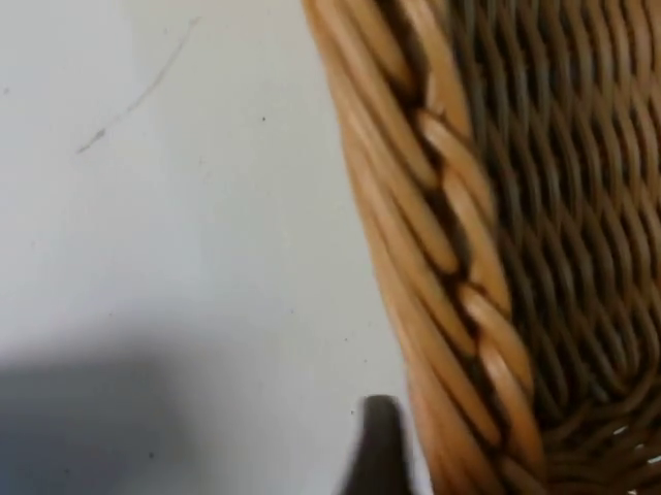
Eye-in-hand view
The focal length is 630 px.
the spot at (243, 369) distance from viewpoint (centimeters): 14.7
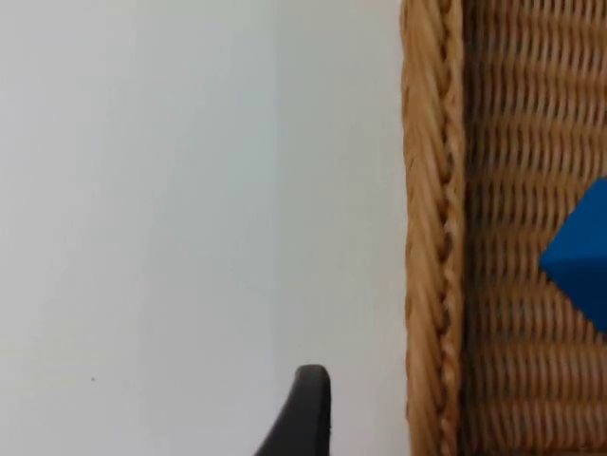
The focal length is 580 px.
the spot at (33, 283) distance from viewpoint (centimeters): 23.2
